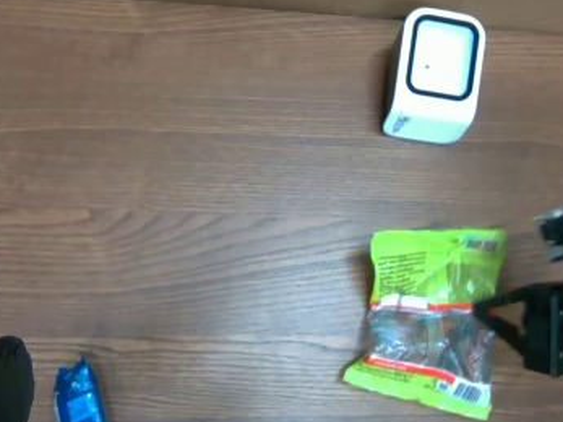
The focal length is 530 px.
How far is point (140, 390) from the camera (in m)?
0.480
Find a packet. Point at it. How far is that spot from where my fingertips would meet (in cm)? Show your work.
Where the fingertips would meet: pixel (299, 367), depth ≈ 9.5 cm
Packet: pixel (424, 366), depth ≈ 52.0 cm
Ahead = object depth − fingertip depth = 52.0 − 9.5 = 42.5 cm
Right of the fingertips ≈ 11.9 cm
Down from the fingertips ≈ 14.9 cm
Distance = √(ahead² + right² + down²) = √(42.5² + 11.9² + 14.9²) = 46.6 cm
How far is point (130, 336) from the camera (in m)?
0.494
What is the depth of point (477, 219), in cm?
58.1
